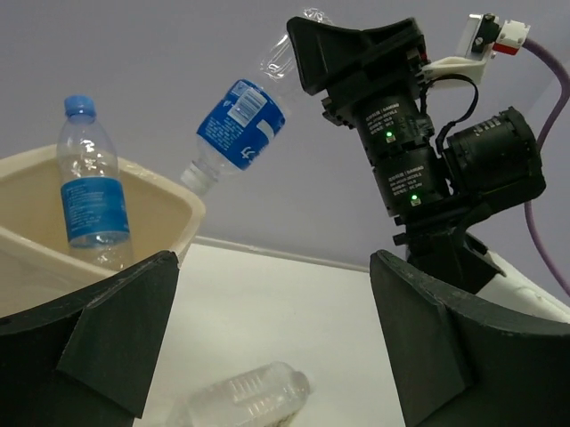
Would cropping away the right half of this picture keep the part of the bin near column 40, row 273 in view?
Answer:
yes
If this image were projected onto a thin screen and watched from in front of the screen, would the blue-labelled bottle near column 252, row 113 appear to the right or left of the blue cap near column 77, row 104?
Answer:
right
Seen from the camera, does reaching the blue-labelled bottle near column 252, row 113 from its right put the hand between the blue cap near column 77, row 104 and the blue-labelled bottle near column 252, row 113?
Answer:
no
